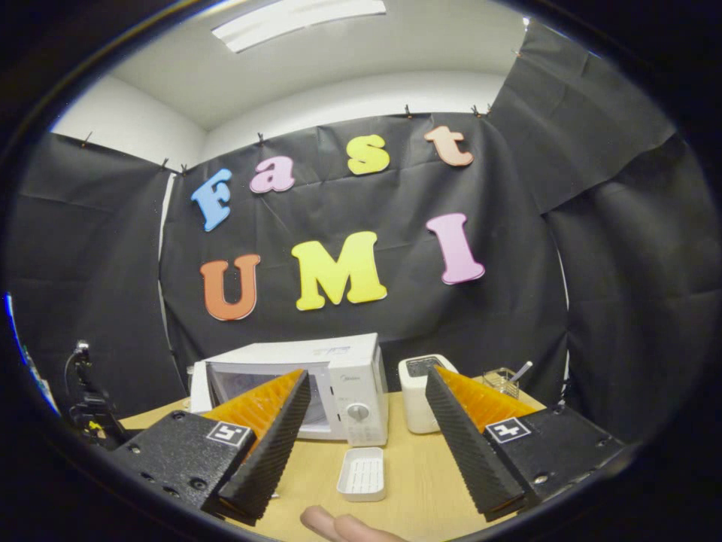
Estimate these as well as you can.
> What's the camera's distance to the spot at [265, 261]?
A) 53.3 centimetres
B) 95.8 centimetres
B
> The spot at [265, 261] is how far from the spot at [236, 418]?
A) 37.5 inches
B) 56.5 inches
A
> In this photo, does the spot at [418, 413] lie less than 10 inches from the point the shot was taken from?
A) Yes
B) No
B
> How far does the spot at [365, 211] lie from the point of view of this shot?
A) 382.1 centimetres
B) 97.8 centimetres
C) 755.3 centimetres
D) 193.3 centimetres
B
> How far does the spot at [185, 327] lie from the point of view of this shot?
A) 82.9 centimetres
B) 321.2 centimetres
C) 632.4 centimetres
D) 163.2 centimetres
A
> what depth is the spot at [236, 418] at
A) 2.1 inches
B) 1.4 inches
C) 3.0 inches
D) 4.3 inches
C
